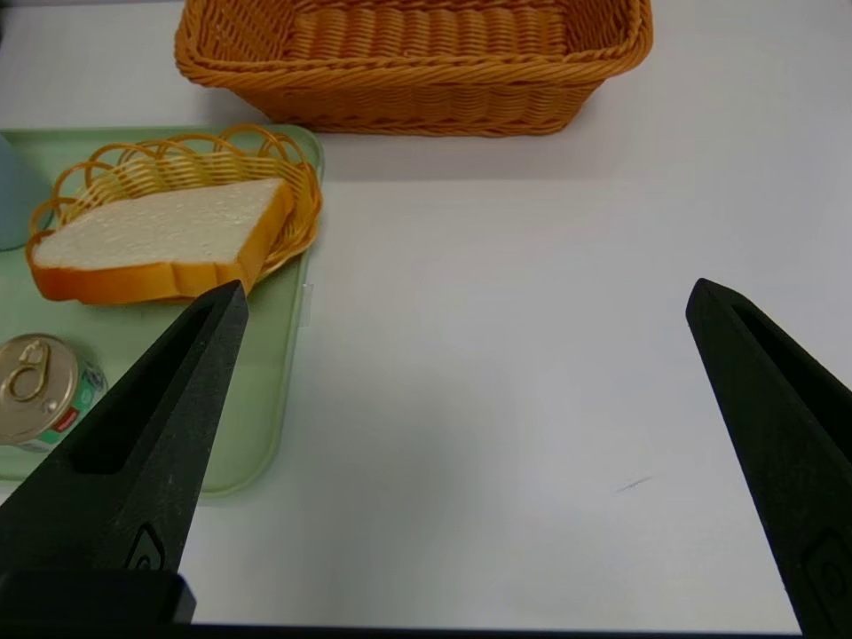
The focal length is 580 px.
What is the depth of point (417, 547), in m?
0.302
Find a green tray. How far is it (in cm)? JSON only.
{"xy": [109, 331], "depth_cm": 37.4}
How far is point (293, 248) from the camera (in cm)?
33.2
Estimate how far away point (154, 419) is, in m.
0.081
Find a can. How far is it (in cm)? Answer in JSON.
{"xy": [34, 389], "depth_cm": 32.2}
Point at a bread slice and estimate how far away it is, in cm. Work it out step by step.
Position in the image: (164, 245)
Edges: (28, 262), (279, 233)
Size in pixels = sqrt((279 - 28)^2 + (262 - 233)^2) = 253 px
Physical size: about 13.3 cm
Distance = focal length * physical size / size in pixels = 580 * 13.3 / 253 = 30.5 cm
